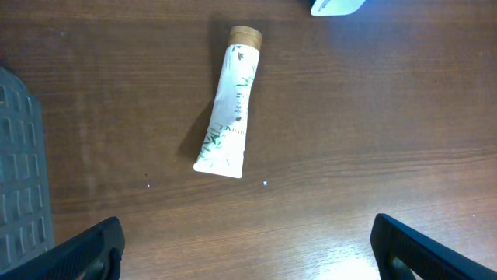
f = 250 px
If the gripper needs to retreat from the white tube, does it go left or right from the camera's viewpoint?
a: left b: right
b

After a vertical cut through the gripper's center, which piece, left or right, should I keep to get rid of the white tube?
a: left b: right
b

